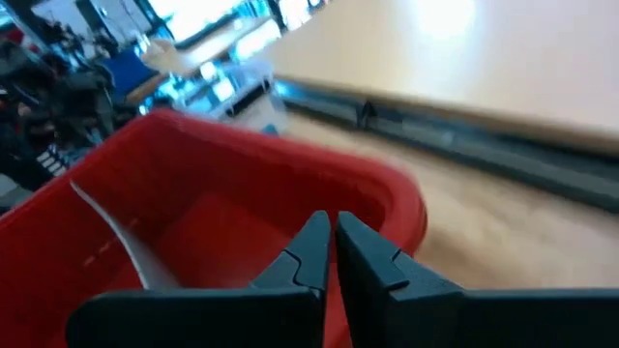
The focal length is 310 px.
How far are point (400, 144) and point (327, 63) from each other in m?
0.414

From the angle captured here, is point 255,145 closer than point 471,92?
Yes

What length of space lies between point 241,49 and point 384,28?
1.385 metres

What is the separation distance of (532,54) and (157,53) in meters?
2.804

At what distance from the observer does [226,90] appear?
2.642 feet

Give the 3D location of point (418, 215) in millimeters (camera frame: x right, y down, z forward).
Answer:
(65, 24, 182)

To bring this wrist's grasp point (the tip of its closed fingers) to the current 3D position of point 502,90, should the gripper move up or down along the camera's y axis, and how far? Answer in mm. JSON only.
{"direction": "up", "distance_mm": 143}

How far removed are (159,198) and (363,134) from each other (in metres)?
0.392

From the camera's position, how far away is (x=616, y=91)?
0.378 metres

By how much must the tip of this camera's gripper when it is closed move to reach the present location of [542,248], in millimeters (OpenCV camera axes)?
(231, 59, 211)

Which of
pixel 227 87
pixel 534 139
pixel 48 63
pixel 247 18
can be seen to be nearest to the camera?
pixel 534 139

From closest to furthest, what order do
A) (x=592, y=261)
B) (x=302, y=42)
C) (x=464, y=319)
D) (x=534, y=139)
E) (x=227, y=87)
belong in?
(x=464, y=319), (x=592, y=261), (x=534, y=139), (x=227, y=87), (x=302, y=42)

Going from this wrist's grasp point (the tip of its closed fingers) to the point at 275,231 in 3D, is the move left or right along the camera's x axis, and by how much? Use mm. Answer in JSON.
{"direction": "left", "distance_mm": 56}

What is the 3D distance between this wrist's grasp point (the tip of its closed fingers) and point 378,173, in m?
0.113

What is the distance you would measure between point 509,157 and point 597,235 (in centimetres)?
13.2

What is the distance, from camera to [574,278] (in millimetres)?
290

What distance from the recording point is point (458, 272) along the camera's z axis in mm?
341

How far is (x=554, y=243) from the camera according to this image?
319mm

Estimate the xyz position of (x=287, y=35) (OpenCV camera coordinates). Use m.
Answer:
(-0.074, -0.542, 1.231)

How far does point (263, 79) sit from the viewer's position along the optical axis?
643 mm

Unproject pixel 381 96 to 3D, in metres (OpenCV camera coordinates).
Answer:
(0.145, -0.150, 0.610)

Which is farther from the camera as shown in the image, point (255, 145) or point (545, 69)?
point (545, 69)

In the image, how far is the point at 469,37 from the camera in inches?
24.57

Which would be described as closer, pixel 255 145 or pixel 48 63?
pixel 255 145

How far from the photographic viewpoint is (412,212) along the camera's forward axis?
18.4cm

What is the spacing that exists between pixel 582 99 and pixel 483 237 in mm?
225

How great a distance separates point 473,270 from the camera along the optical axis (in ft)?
1.103
